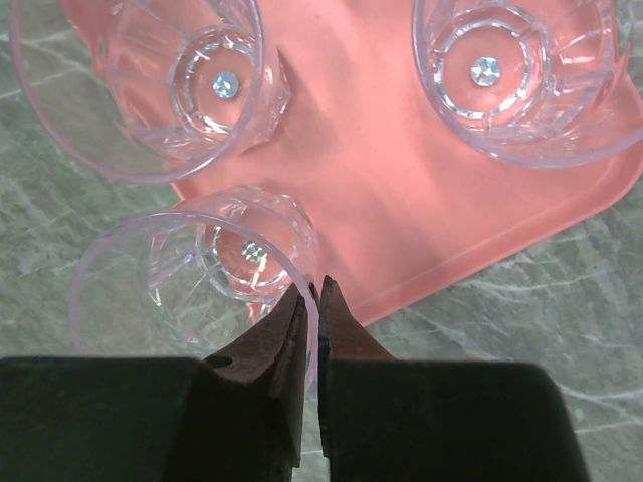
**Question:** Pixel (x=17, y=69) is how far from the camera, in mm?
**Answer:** 221 mm.

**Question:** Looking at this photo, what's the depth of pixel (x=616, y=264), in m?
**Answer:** Approximately 0.213 m.

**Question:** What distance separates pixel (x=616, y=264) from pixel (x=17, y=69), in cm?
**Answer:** They're about 35.0 cm apart.

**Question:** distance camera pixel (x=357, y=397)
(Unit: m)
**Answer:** It's 0.032 m away.

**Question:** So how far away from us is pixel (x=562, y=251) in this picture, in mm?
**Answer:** 214 mm or so.

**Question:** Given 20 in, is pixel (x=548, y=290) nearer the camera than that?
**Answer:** yes

